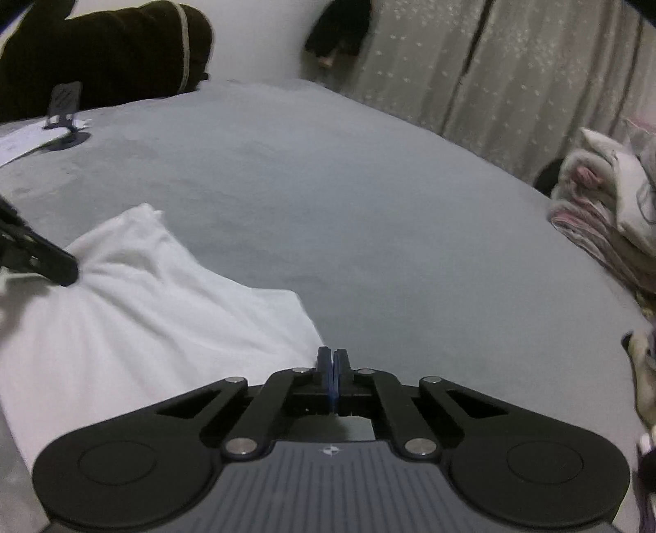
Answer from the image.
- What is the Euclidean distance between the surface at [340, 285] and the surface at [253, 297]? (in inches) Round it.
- 3in.
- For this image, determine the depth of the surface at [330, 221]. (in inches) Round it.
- 12in.
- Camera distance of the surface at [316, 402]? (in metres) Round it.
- 0.09m.
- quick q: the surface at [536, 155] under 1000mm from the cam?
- No.
